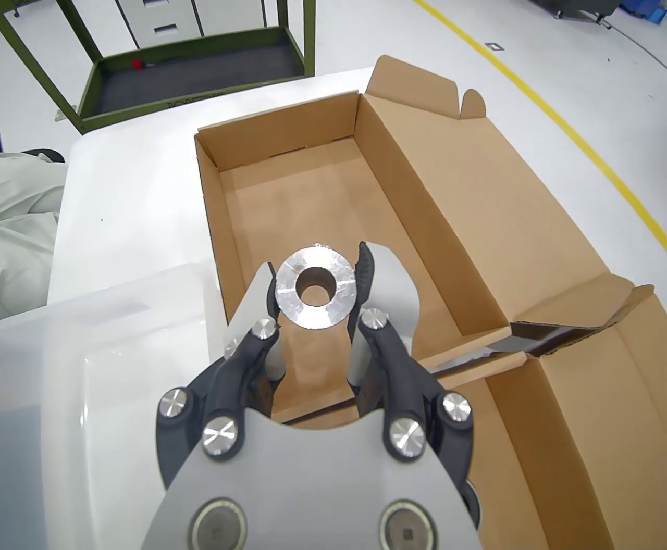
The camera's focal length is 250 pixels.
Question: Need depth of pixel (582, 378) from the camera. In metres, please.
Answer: The camera is 0.193 metres from pixel (582, 378).

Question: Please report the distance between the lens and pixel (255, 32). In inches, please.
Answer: Roughly 32.1 inches.

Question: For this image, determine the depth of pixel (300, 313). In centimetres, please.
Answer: 10.8 centimetres, roughly.

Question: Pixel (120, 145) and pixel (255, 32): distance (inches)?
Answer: That's roughly 29.9 inches.

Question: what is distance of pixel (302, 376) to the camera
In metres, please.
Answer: Estimated at 0.241 metres.

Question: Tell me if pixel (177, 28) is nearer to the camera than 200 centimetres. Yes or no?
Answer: Yes

